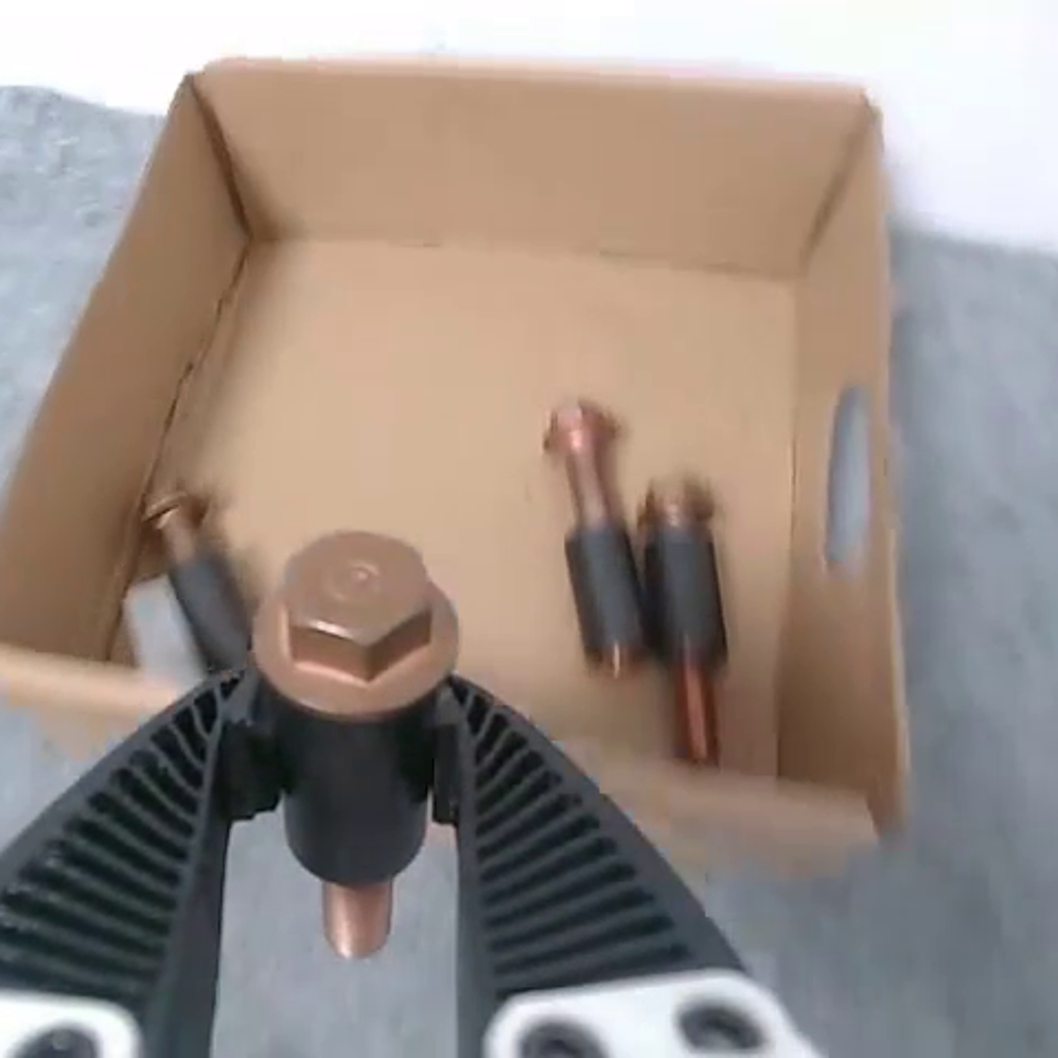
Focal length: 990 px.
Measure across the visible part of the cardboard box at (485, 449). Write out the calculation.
Real size ≈ 20.1 cm
Opposite edges: (36, 419), (887, 476)
Apparent size = √((887 - 36)² + (476 - 419)²) = 853 px
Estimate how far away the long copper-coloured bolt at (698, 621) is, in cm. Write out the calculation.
Real size ≈ 1.9 cm
Opposite edges: (650, 626), (725, 619)
Apparent size = √((725 - 650)² + (626 - 619)²) = 75 px
Depth = focal length · real size / apparent size = 990 · 1.9 / 75 = 25.1 cm
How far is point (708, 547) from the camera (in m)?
0.272
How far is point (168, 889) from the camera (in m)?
0.090
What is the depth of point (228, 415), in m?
0.317
